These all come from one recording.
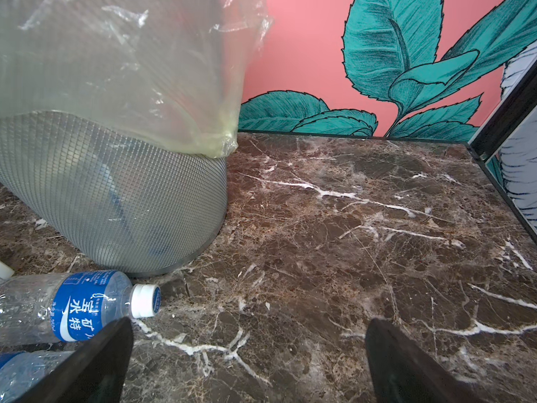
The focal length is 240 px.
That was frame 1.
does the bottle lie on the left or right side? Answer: Left.
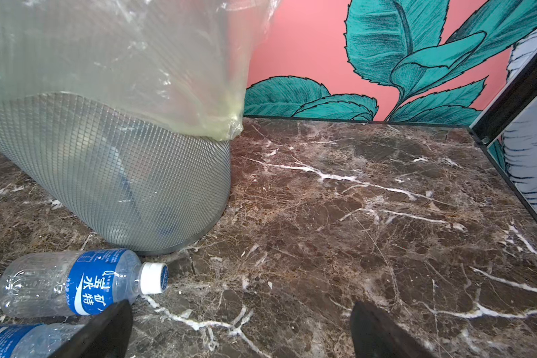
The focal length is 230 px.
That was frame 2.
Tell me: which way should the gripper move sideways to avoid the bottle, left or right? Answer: Right.
